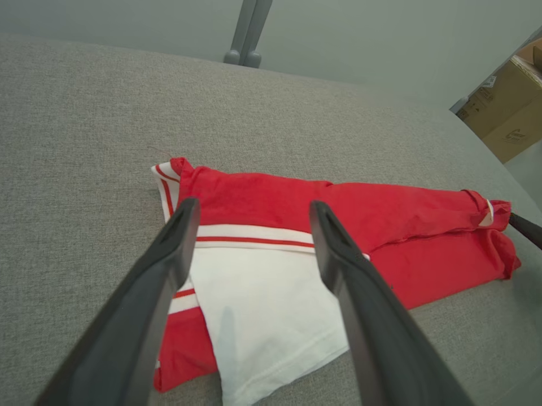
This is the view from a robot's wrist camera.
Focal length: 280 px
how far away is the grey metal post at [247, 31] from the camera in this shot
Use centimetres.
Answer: about 57.0 centimetres
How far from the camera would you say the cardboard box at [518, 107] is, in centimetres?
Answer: about 94.5 centimetres
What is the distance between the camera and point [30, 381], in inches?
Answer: about 5.0 inches
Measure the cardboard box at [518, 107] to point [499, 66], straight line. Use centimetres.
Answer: about 15.1 centimetres
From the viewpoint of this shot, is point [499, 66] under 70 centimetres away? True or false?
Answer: false
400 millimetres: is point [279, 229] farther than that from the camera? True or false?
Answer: false
